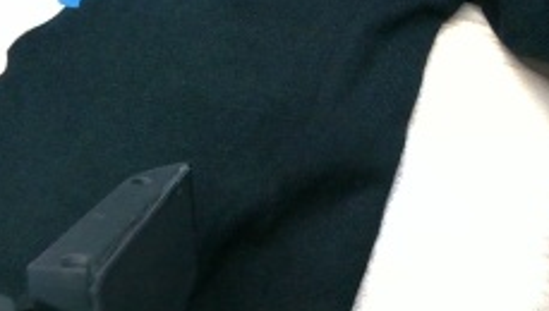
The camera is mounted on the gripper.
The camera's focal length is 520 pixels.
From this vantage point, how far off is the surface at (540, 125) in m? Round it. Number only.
0.11
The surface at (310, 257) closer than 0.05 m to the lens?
no
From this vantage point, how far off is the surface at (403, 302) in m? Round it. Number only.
0.11
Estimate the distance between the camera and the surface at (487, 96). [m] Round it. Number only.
0.12
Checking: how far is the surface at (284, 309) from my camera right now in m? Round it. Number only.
0.10
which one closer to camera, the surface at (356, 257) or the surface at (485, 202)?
surface at (356, 257)
